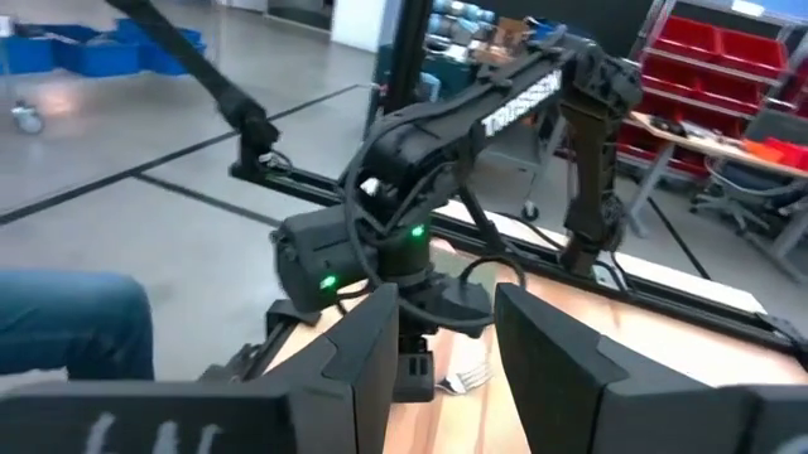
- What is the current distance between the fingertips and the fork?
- Close to 37.8 cm.
